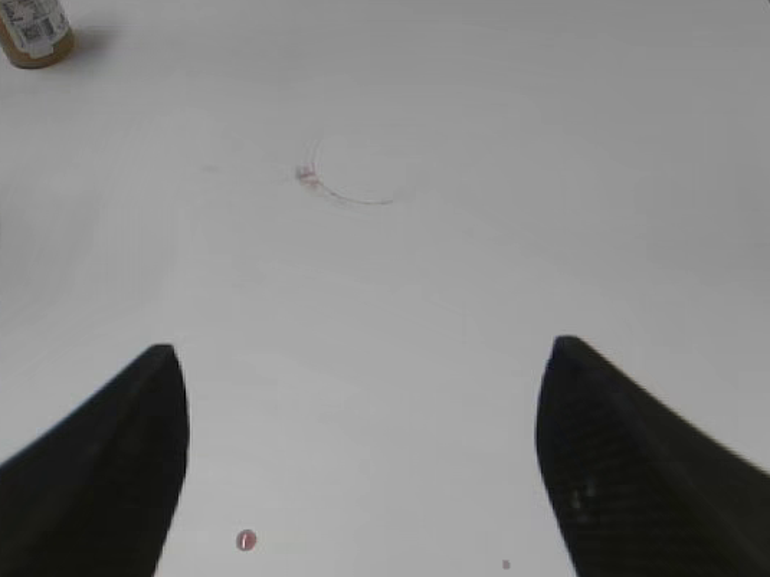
Align with the small red droplet located at (246,540): left or right? Tell me briefly. Looks like left.
How far should the fingers shift up or down, in the wrist frame, to be in line with the small red droplet located at (246,540)? Answer in a sentence. Move 172 millimeters down.
How far does the TCP still need to travel forward to reach the level of the small red droplet located at (246,540)? Tell me briefly. About 133 millimeters along the axis.
